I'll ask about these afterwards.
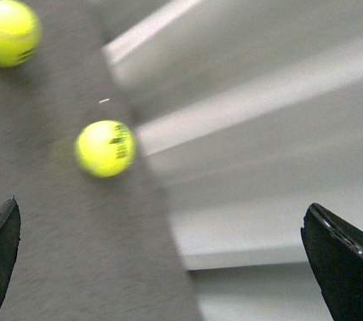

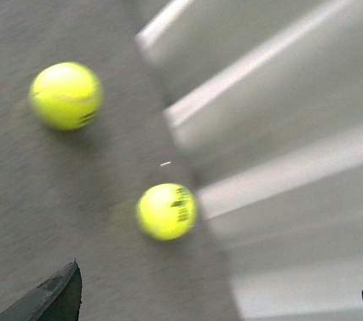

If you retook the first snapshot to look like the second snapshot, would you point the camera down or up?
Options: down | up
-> up
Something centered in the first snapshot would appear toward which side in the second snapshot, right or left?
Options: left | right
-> right
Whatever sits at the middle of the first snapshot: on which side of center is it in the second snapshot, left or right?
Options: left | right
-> right
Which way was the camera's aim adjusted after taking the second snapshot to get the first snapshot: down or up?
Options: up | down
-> down
